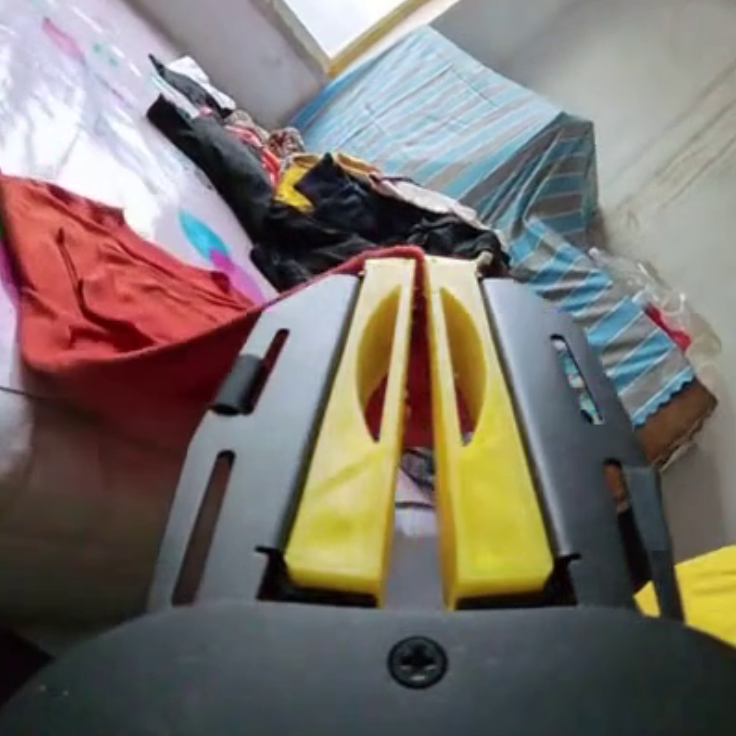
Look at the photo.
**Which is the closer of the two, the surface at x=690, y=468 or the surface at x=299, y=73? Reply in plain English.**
That's the surface at x=690, y=468.

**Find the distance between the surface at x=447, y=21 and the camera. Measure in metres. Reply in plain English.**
The camera is 2.90 meters from the surface at x=447, y=21.

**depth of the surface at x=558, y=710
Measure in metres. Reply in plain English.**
0.05 meters or so.

